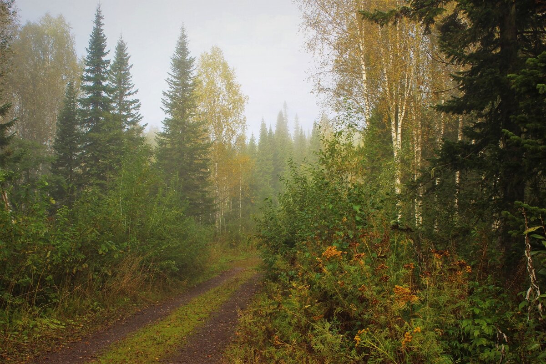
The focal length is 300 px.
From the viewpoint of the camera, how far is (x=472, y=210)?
203 inches

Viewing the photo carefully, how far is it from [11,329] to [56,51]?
36167 millimetres

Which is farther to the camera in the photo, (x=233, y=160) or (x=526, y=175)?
(x=233, y=160)

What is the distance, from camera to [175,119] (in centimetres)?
2241

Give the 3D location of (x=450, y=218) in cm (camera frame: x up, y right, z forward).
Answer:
(-75, 371, 635)

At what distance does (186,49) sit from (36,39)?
1833 cm

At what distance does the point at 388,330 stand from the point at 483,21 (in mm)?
5579

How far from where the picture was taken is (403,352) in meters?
3.31

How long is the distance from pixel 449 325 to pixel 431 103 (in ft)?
46.7

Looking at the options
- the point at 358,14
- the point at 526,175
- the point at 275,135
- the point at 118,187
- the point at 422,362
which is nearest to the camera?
the point at 422,362

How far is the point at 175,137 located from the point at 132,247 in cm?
1374

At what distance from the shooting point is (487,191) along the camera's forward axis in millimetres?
5441

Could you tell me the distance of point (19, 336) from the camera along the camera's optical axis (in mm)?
5605

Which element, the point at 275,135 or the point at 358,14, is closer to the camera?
the point at 358,14

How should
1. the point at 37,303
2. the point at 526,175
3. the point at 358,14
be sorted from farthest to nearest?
the point at 358,14 > the point at 37,303 > the point at 526,175

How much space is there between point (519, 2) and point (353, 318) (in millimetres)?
5508

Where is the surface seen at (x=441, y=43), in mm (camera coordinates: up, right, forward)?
(2957, 3598, 6492)

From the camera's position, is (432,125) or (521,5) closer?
(521,5)

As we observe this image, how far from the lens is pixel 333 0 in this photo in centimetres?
1523

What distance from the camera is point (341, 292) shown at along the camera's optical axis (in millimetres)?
4508

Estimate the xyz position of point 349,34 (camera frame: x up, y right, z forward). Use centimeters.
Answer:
(720, 374, 1484)

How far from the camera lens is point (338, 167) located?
27.1ft

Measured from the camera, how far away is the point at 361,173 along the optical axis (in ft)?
26.7
